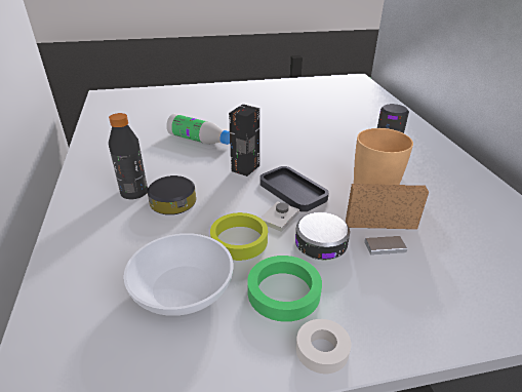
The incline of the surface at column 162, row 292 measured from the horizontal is 0°.
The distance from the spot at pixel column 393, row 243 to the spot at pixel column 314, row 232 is 13.2cm.
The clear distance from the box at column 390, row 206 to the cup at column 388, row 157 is 3.5cm.
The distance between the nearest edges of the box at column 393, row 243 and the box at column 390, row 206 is 2.9cm.
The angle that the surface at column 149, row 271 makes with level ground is 40°.
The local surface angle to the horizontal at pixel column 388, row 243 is 1°.
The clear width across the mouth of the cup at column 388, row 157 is 9.1cm.
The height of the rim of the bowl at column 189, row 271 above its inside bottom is 3.7cm.
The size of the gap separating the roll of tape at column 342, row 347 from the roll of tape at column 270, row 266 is 2.0cm.
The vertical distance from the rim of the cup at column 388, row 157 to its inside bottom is 11.5cm.
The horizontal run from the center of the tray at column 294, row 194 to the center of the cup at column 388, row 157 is 15.3cm.
